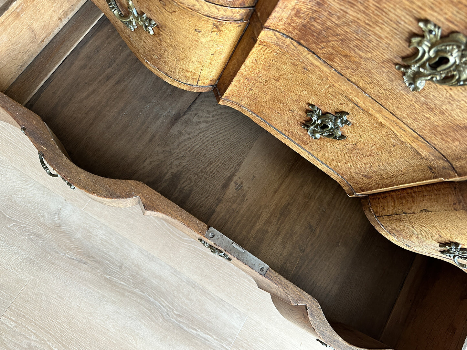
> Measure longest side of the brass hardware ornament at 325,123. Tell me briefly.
About 62 mm.
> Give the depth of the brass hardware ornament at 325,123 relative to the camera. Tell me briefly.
604 mm or so.
